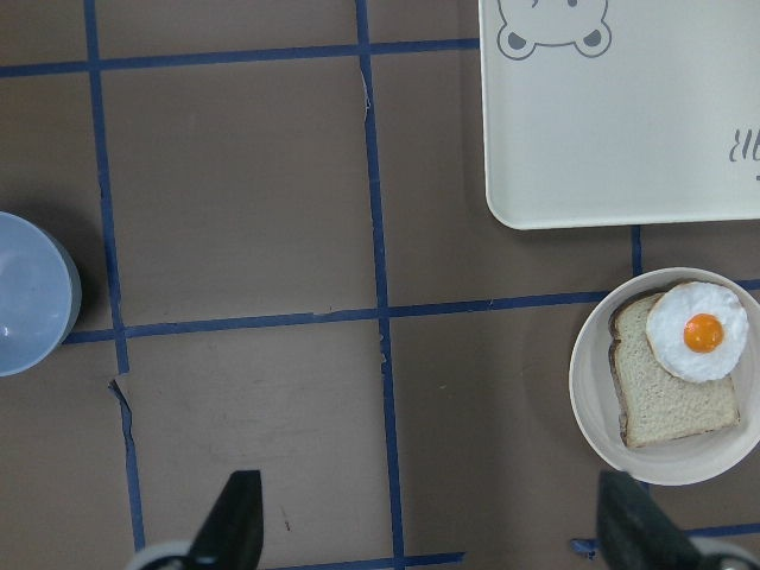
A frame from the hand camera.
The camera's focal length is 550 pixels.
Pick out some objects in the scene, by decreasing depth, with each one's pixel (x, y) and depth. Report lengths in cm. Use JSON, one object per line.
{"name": "white plate", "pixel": [691, 460], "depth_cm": 51.0}
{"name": "white tray", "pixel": [596, 112], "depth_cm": 50.5}
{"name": "bread slice", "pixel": [657, 405], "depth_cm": 50.2}
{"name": "light blue bowl", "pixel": [39, 282], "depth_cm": 49.0}
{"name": "fried egg", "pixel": [697, 331], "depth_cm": 48.8}

